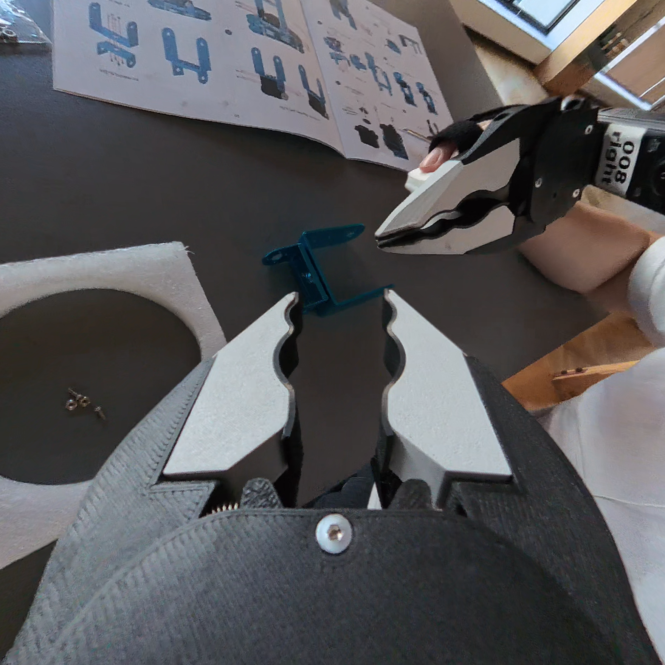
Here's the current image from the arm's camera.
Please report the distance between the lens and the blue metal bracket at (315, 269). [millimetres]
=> 203 millimetres, roughly.
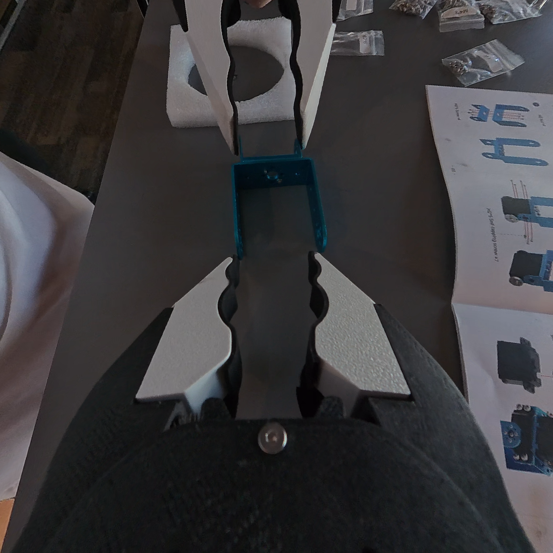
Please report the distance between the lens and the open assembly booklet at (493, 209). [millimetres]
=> 160 millimetres, roughly.
